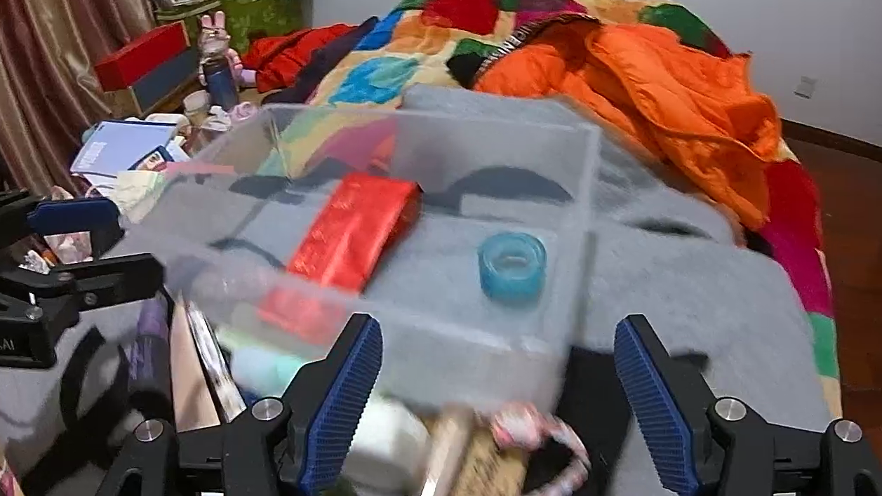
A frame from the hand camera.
Q1. I'd like to know which is nearer the camera: the red box @ [165, 42] or the colourful blanket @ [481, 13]. Return JSON.
A1. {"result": "colourful blanket"}

Q2. Can I get the width of the blue tape roll (centimeters)? Return JSON.
A2. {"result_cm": 3.7}

